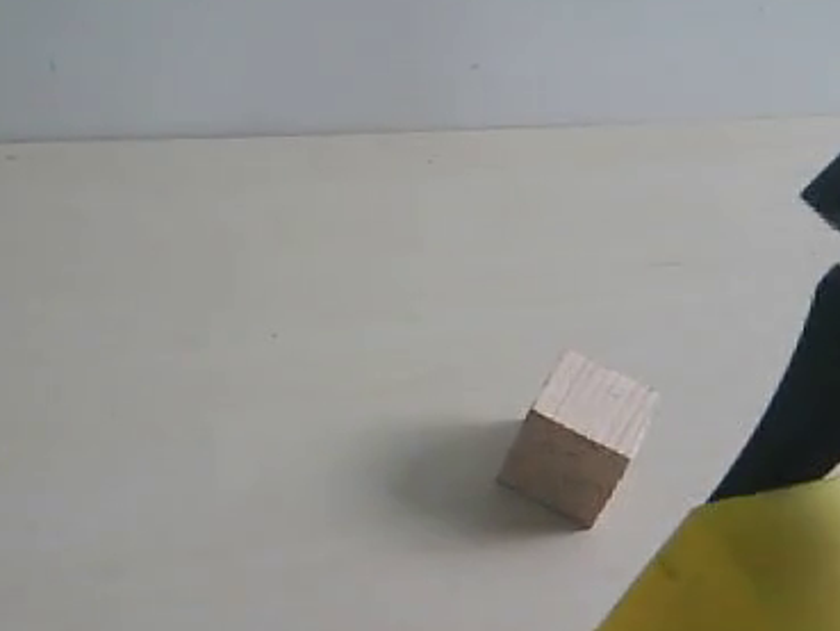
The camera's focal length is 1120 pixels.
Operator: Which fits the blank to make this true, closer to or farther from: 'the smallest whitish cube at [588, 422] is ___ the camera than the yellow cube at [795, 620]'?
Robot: farther from
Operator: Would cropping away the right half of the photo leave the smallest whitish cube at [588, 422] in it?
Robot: no
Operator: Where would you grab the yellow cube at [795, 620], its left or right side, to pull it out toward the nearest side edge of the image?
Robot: right
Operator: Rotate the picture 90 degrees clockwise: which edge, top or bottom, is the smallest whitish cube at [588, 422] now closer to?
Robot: bottom
